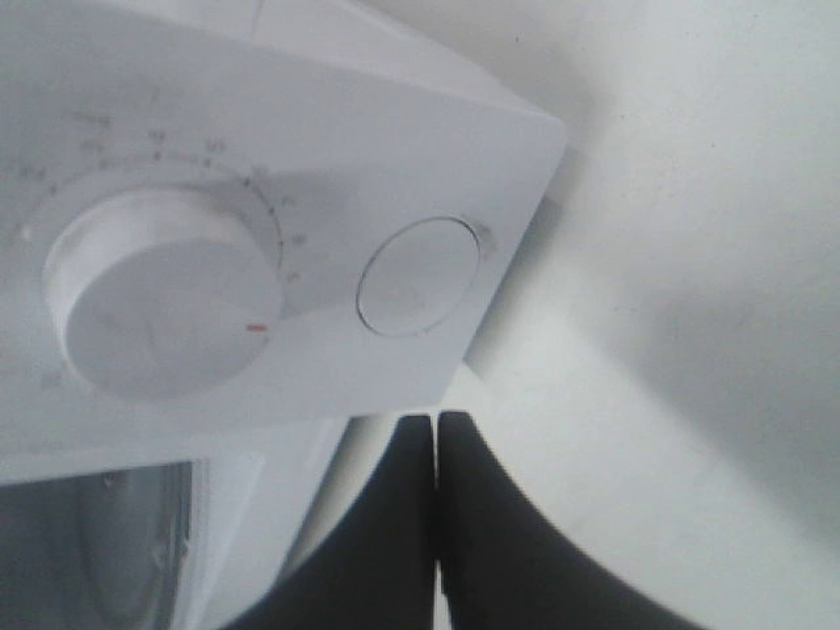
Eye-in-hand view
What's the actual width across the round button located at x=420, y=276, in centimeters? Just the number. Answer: 3
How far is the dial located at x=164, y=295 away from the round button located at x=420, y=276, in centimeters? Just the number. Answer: 6
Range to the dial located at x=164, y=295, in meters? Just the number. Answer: 0.11
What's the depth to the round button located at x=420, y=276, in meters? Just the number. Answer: 0.16
